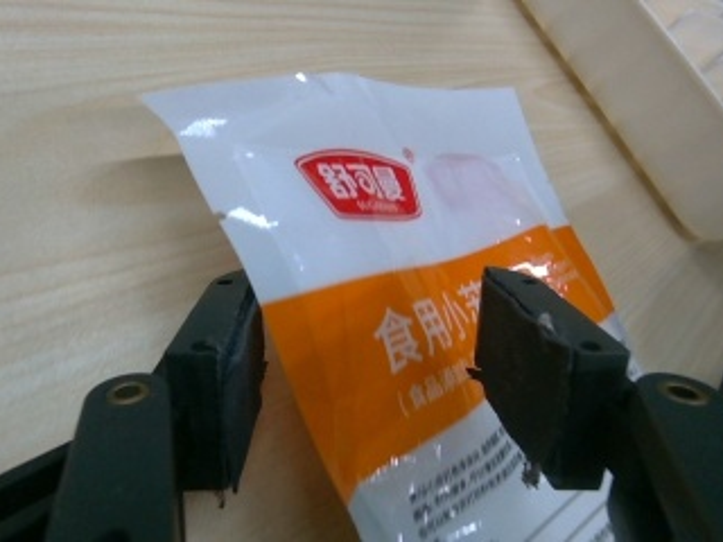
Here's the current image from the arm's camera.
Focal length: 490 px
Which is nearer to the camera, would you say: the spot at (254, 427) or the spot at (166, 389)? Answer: The spot at (166, 389).
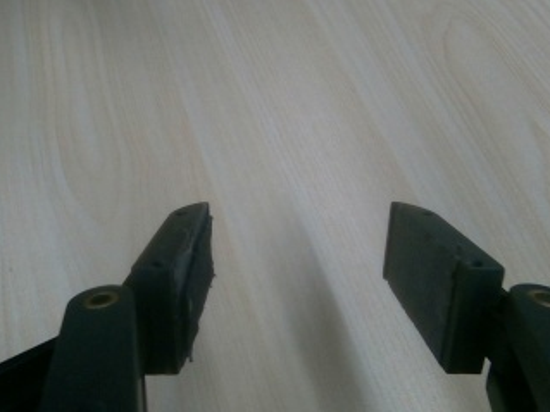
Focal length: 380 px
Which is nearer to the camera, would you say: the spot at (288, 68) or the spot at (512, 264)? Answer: The spot at (512, 264).
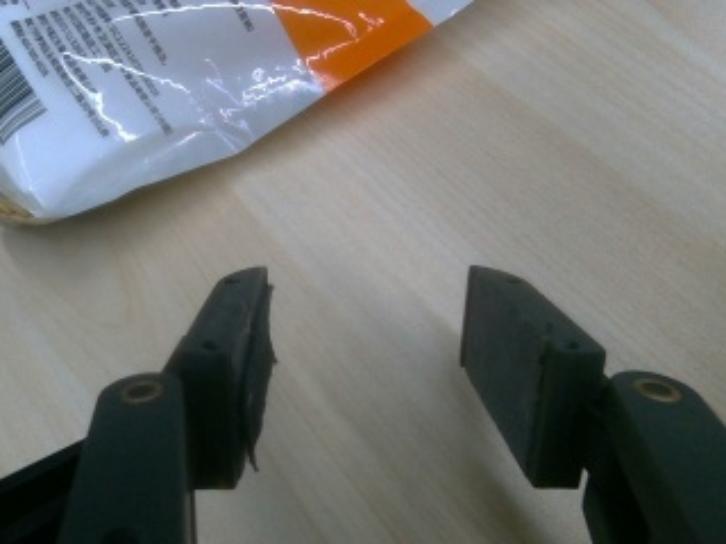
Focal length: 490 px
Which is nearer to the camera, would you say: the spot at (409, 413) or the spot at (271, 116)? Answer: The spot at (409, 413).
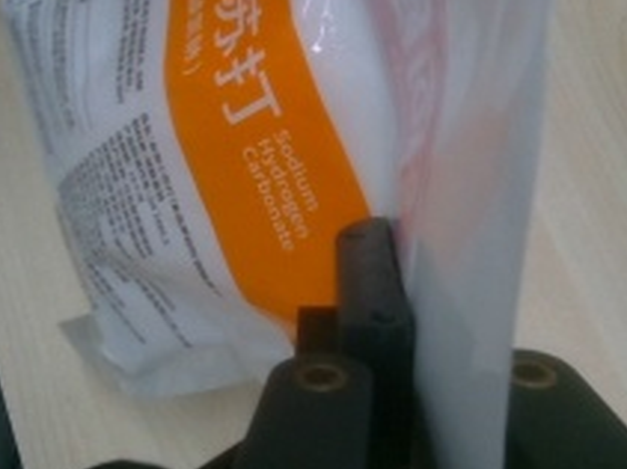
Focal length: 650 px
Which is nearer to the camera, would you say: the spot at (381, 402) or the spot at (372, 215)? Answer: The spot at (381, 402).
